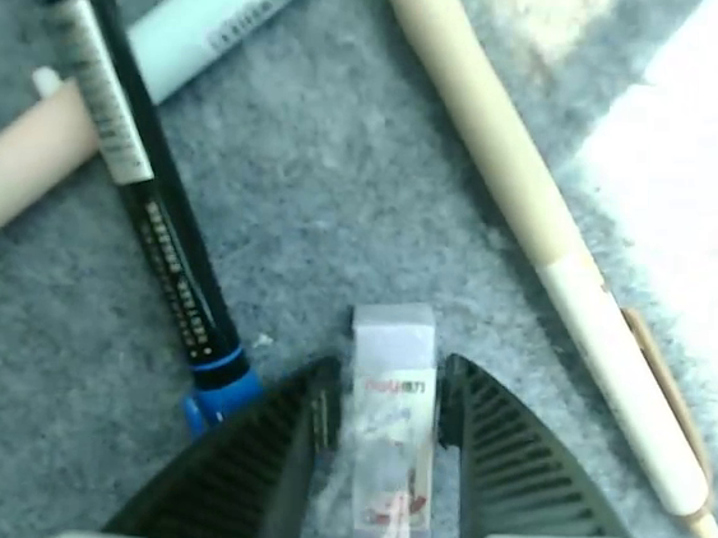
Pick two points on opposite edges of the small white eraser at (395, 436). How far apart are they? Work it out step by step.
Real size ≈ 1.7 cm
Edge pixels: (349, 435), (432, 437)
Size in pixels = sqrt((432 - 349)^2 + (437 - 435)^2) = 83 px
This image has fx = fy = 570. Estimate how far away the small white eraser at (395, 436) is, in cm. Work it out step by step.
Depth = focal length * real size / size in pixels = 570 * 1.7 / 83 = 11.7 cm
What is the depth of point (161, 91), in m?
0.104
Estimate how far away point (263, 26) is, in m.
0.109
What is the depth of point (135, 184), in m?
0.100
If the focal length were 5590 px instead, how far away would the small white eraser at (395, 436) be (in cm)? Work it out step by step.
Depth = focal length * real size / size in pixels = 5590 * 1.7 / 83 = 114.5 cm
